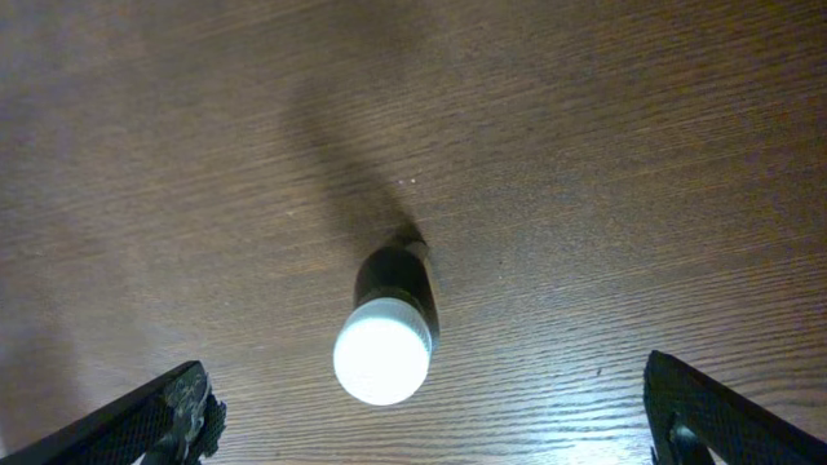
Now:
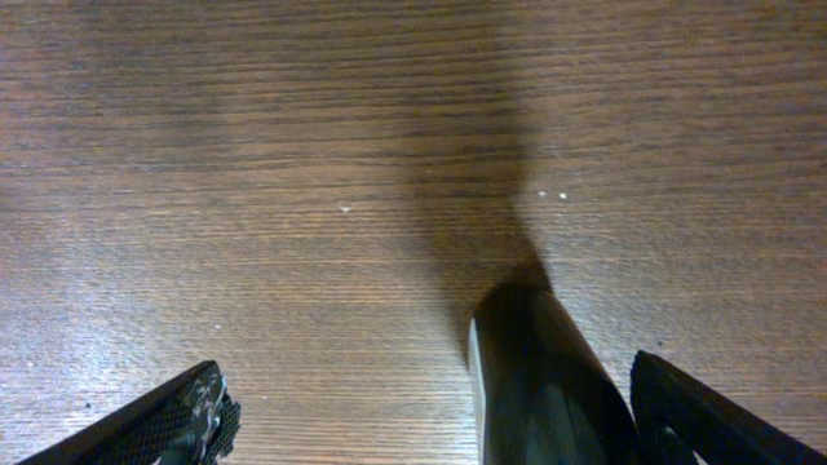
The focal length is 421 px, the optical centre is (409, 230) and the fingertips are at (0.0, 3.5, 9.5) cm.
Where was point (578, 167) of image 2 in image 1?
[417, 162]
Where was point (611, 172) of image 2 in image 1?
[438, 161]
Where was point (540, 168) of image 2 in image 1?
[396, 167]
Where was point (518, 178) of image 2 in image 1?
[385, 176]
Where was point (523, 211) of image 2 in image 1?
[393, 194]
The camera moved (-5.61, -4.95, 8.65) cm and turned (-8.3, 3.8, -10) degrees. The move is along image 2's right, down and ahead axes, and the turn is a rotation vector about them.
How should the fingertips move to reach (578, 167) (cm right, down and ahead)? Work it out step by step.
Match in image 1: (417, 162)
Lens distortion: small
With the camera's turn undone = (417, 162) rotated by (8.3, -3.8, 10) degrees = (406, 98)
Parallax in x = 406 - 578 = -172 px
Pixels from centre = 406 - 409 = -3 px
Depth = (focal length * move right - pixels from centre * move ahead) / parallax = (421 * (-5.61) - (-3) * 8.65) / (-172) = (-2361.81 - (-25.95)) / (-172) = -2335.86 / (-172) = 13.6 cm
Right of the camera = (x - centre x) * depth / focal length = (578 - 409) * 13.6 / 421 = 5.5 cm
Down from the camera = (y - centre y) * depth / focal length = (167 - 230) * 13.6 / 421 = -2.0 cm
Offset = (right, down, depth) - fingertips = (5.5, -2.0, 13.6) - (0.0, 3.5, 9.5) = (5.5, -5.5, 4.1) cm
Between the fingers? no
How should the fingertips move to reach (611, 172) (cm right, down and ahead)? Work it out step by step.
Match in image 1: (438, 161)
Lens distortion: small
With the camera's turn undone = (438, 161) rotated by (8.3, -3.8, 10) degrees = (428, 101)
Parallax in x = 428 - 611 = -183 px
Pixels from centre = 428 - 409 = 19 px
Depth = (focal length * move right - pixels from centre * move ahead) / parallax = (421 * (-5.61) - 19 * 8.65) / (-183) = (-2361.81 - 164.35) / (-183) = -2526.16 / (-183) = 13.8 cm
Right of the camera = (x - centre x) * depth / focal length = (611 - 409) * 13.8 / 421 = 6.6 cm
Down from the camera = (y - centre y) * depth / focal length = (172 - 230) * 13.8 / 421 = -1.9 cm
Offset = (right, down, depth) - fingertips = (6.6, -1.9, 13.8) - (0.0, 3.5, 9.5) = (6.6, -5.4, 4.3) cm
Between the fingers? no
